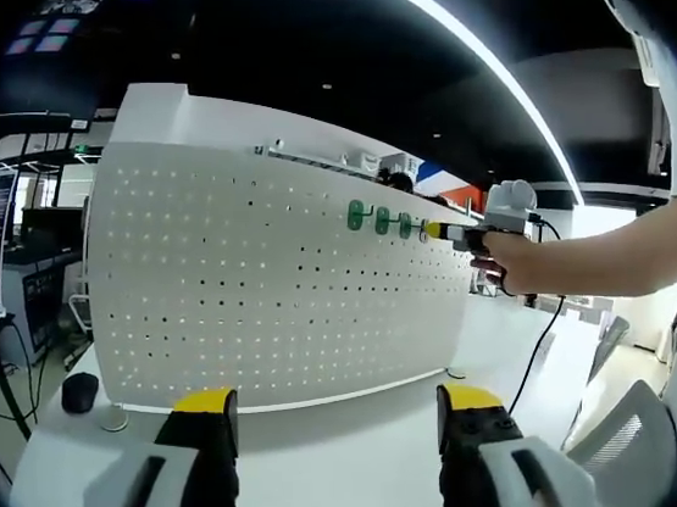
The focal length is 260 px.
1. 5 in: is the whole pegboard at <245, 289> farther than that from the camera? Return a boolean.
true
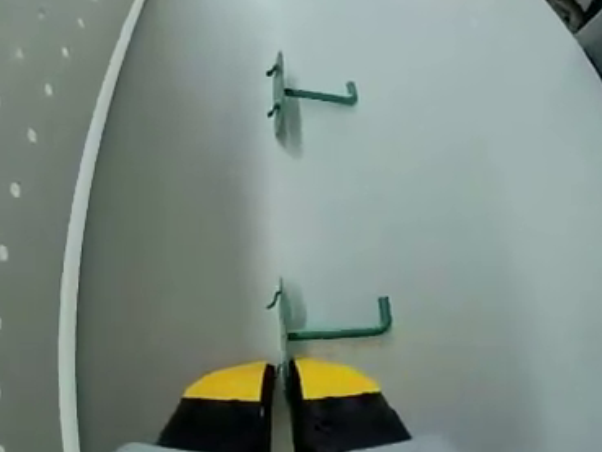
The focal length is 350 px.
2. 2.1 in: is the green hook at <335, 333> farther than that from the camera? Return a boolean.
true
